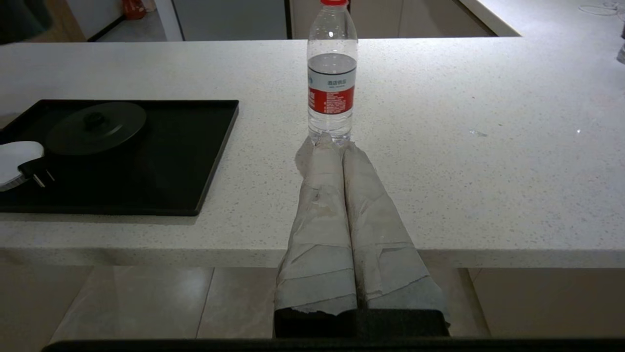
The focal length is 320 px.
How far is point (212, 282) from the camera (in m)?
1.177
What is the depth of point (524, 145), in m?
0.466
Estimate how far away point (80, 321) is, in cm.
109.5
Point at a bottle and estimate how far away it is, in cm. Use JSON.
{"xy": [333, 38], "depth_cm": 36.6}
